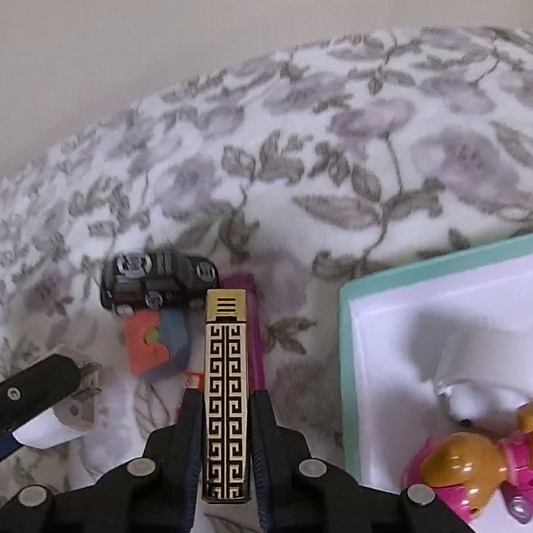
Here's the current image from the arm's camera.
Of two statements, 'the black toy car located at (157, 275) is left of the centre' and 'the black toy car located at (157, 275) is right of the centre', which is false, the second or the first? the second
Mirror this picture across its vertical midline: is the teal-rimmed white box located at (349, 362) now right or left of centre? left
